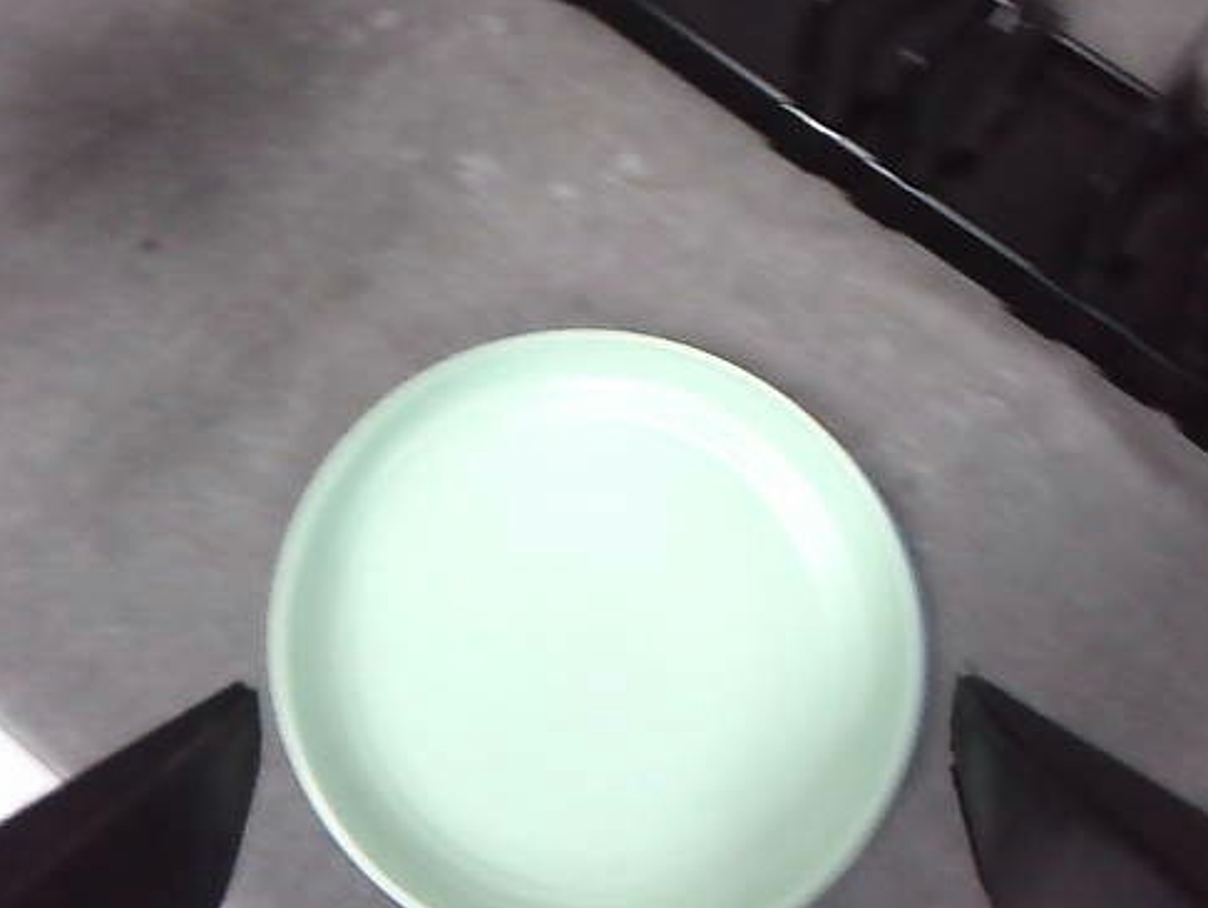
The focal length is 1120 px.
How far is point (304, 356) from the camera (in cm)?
41.6
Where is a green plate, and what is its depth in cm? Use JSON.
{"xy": [597, 640], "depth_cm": 37.6}
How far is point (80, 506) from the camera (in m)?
0.390
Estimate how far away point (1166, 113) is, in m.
0.445
